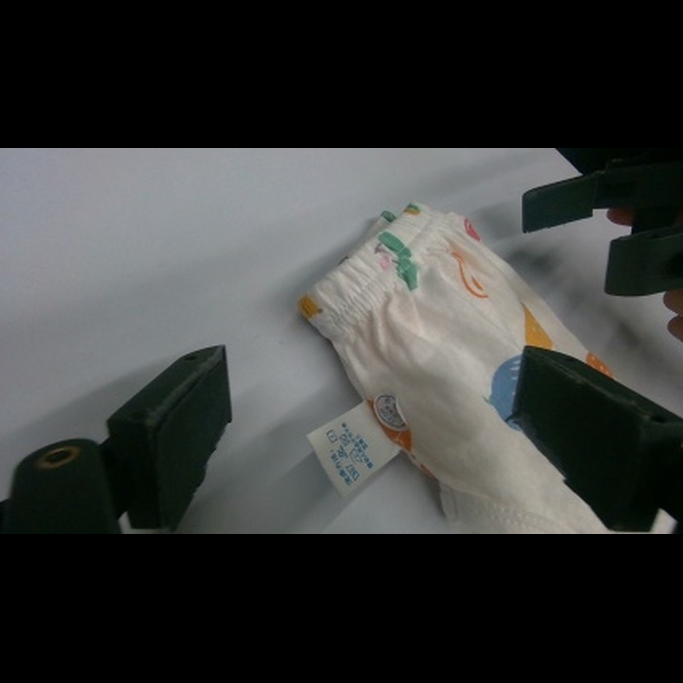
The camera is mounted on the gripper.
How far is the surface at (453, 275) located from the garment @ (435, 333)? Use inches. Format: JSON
{"answer_in": 1.2}
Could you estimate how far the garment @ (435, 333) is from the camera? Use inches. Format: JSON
{"answer_in": 5.0}
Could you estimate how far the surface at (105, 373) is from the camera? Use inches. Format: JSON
{"answer_in": 4.2}
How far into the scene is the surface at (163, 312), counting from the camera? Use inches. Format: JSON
{"answer_in": 4.9}
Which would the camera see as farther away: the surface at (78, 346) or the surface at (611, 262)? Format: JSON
{"answer": "surface at (611, 262)"}
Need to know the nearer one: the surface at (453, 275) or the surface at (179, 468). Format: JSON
{"answer": "surface at (179, 468)"}
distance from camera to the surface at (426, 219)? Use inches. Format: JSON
{"answer_in": 6.0}
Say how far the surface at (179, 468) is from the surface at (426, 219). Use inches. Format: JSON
{"answer_in": 5.3}
